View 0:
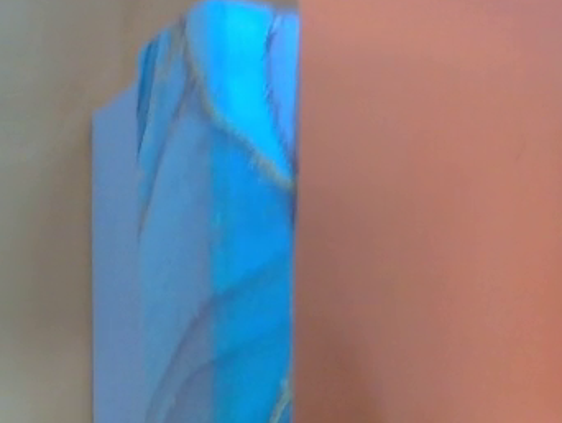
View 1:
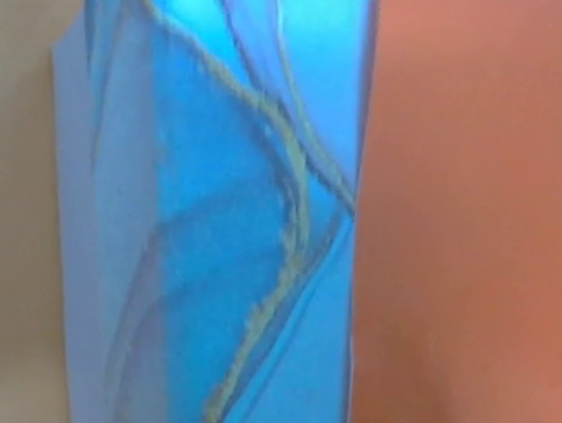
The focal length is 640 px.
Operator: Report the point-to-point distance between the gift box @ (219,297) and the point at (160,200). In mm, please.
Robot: 14 mm
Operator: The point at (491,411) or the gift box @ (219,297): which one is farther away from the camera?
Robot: the point at (491,411)
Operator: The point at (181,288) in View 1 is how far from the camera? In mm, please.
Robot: 76 mm
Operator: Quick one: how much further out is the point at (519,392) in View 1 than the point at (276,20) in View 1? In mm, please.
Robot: 24 mm
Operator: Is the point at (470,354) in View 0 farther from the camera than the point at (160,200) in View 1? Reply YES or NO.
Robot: YES
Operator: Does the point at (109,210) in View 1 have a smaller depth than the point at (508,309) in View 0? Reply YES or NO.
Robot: YES
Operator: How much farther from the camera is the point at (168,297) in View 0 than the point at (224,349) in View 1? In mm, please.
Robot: 20 mm
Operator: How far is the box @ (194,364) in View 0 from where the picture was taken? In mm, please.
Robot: 89 mm
